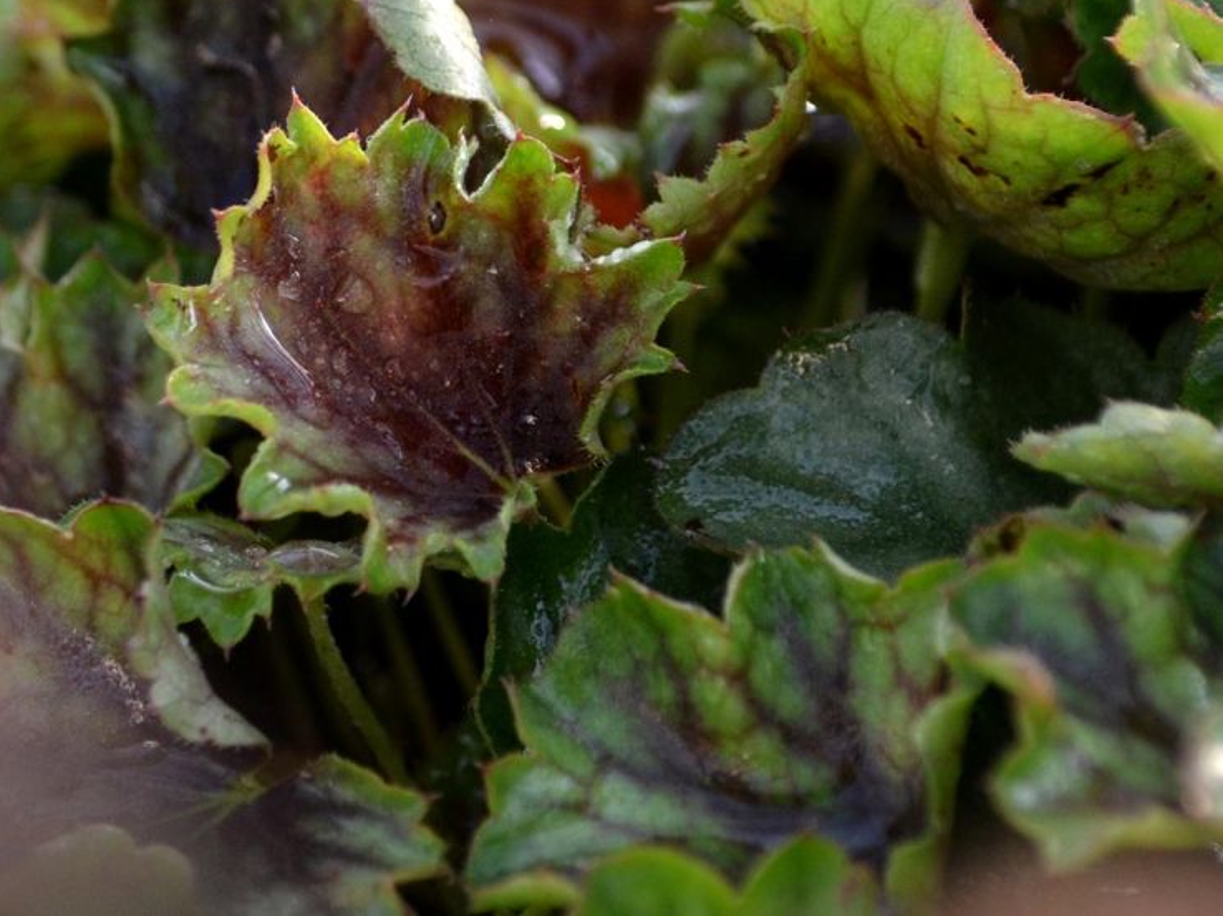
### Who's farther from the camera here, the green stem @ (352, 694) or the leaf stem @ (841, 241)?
the leaf stem

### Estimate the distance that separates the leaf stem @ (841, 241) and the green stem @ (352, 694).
7.7 centimetres

